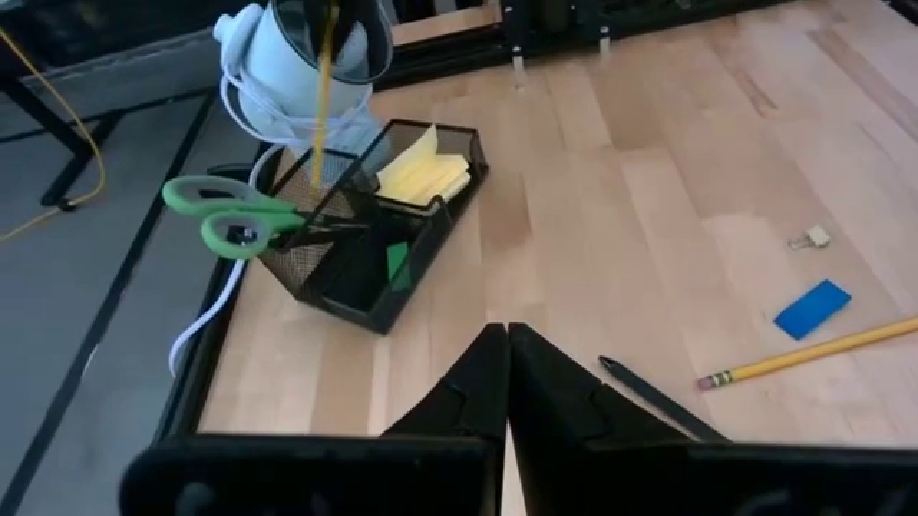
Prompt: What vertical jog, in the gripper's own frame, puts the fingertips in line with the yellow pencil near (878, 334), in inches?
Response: down 3.6 in

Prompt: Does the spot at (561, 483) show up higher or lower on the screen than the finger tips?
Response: lower

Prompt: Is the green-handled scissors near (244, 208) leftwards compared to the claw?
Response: yes

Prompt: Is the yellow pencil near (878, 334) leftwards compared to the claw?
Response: no

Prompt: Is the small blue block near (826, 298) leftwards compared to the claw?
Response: no

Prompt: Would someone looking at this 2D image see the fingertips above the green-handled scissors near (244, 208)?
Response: no

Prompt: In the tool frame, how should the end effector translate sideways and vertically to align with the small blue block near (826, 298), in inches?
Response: right 9.5 in, then down 3.1 in

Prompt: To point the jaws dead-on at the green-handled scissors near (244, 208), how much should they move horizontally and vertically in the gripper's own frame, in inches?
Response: left 6.6 in, then down 0.8 in

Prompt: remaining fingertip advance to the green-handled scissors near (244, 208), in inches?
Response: about 9.0 in

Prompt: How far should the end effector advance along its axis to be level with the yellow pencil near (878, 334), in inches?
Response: about 6.8 in

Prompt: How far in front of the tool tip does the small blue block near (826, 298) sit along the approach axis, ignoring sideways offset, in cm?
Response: about 19.7 cm

